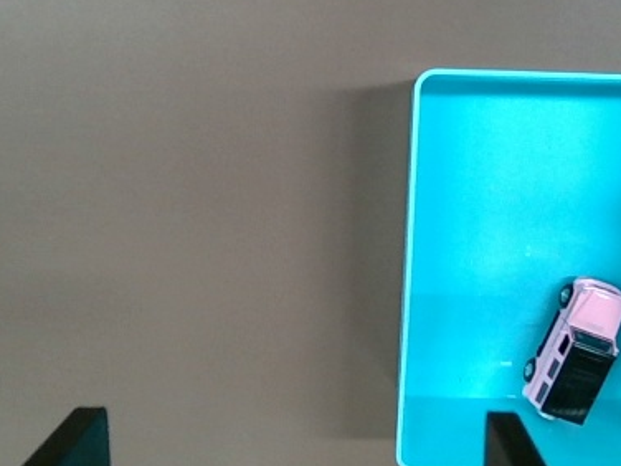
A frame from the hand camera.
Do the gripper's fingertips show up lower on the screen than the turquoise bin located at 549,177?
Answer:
yes
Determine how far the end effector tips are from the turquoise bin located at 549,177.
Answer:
423 mm
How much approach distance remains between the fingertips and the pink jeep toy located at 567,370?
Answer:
342 mm
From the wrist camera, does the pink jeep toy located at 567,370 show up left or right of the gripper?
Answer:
right
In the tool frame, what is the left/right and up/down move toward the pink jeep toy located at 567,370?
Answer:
194 mm to the right, 126 mm down
